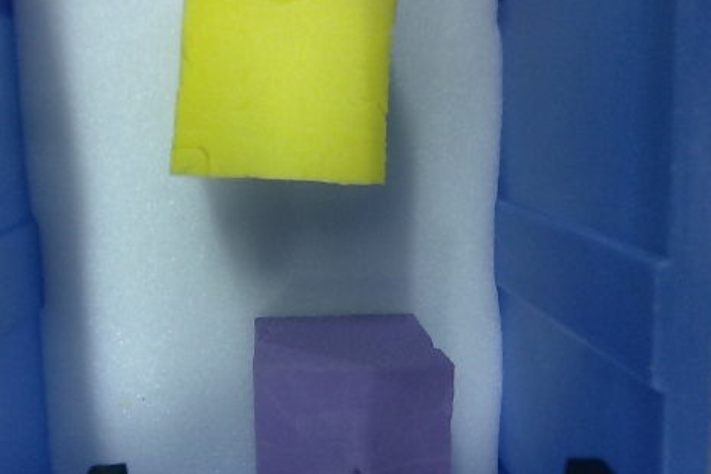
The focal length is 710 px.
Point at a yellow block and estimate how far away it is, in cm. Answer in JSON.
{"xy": [282, 68], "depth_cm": 19.3}
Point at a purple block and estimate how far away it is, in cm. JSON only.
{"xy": [353, 436], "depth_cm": 20.8}
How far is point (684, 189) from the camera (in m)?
0.155
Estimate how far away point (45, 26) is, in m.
0.249
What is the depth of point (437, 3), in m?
0.252
